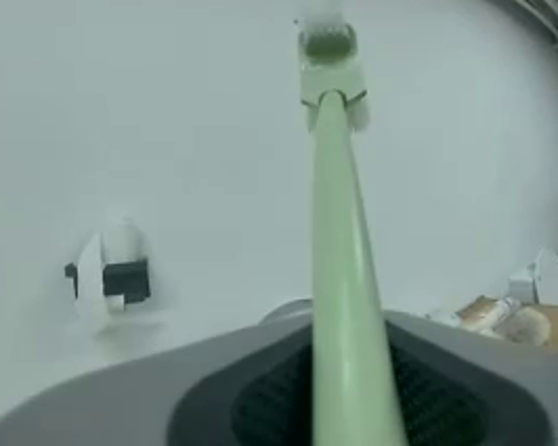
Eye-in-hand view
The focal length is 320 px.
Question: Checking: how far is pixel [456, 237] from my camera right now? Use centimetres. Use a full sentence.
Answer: Pixel [456, 237] sits 115.9 cm from the camera.

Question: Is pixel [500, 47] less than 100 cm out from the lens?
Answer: No.

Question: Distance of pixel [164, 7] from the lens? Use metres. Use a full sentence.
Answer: Pixel [164, 7] sits 0.737 m from the camera.

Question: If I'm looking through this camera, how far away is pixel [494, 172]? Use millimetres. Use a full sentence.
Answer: Pixel [494, 172] appears at a camera distance of 1322 mm.

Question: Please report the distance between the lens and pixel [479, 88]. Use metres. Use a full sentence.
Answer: The estimated depth of pixel [479, 88] from the camera is 1.329 m.

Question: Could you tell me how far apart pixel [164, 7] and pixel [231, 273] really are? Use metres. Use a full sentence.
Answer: In the real scene, pixel [164, 7] and pixel [231, 273] are separated by 0.731 m, point to point.

